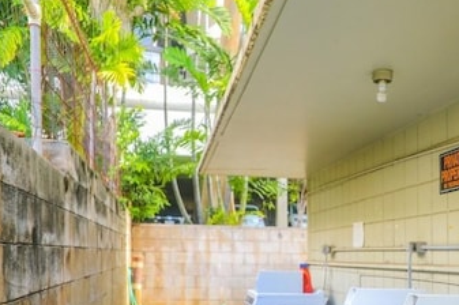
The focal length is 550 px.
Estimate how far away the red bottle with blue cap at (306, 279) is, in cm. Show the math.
Edge pixels: (304, 262), (308, 293)
Physical size ≈ 32.0 cm
Size in the image = √((308 - 304)² + (293 - 262)²) = 31 px
Depth = focal length × physical size / size in the image = 550 × 32.0 / 31 = 567.7 cm
